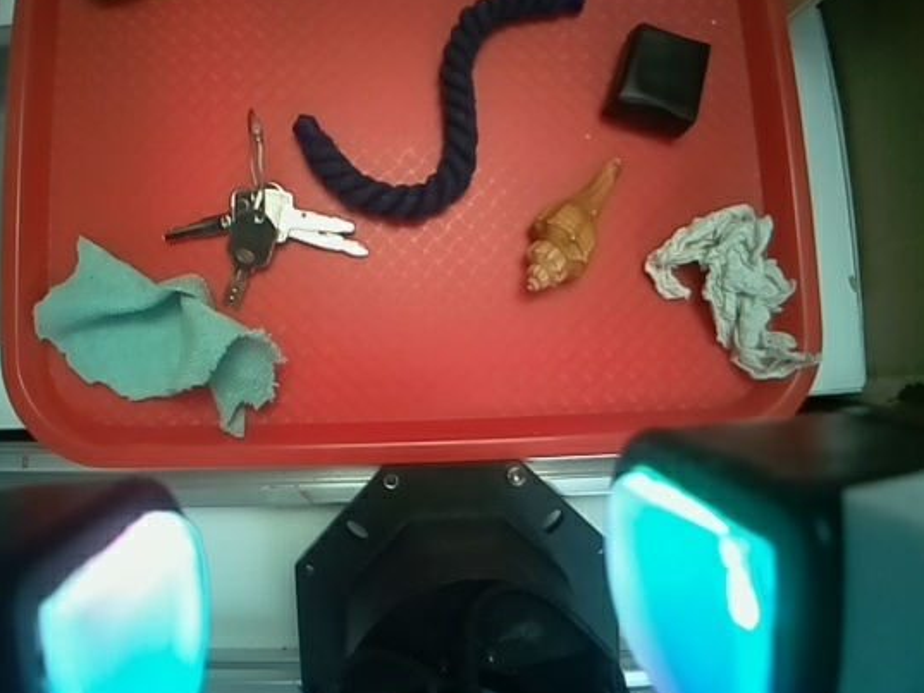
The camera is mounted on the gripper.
What's the minimum gripper opening that fits around the black block @ (x=659, y=76)? (in mm) Tell me briefly.
Answer:
Looks like 43 mm.
How much distance separates the camera from the crumpled white cloth @ (x=730, y=286)? (in mm) Answer in a sentence.
Answer:
It's about 276 mm away.
If I'm looking through this camera, how far away is the tray @ (x=405, y=360)? (in mm) Tell me briefly.
Answer:
Roughly 281 mm.
Taking depth into account, what's the distance between the black block @ (x=659, y=76) and the orange-tan figurine @ (x=570, y=229)? (in mm) Answer in a sentence.
Answer:
I'd say 88 mm.
From this vantage point, how far off is the orange-tan figurine @ (x=570, y=229)? (in mm) Answer in a sentence.
Answer:
The depth is 271 mm.
